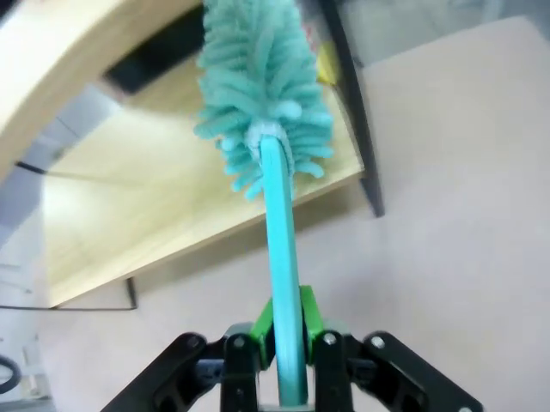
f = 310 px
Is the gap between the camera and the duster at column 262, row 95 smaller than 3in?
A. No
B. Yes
A. No
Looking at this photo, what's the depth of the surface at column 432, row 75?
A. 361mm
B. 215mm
A. 361mm
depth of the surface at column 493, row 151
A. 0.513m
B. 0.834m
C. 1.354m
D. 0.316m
D. 0.316m
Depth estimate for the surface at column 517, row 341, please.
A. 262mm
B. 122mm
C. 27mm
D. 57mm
A. 262mm
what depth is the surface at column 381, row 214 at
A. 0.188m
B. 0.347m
B. 0.347m
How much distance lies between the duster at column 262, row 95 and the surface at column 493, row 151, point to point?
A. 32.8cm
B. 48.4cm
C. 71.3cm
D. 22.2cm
A. 32.8cm
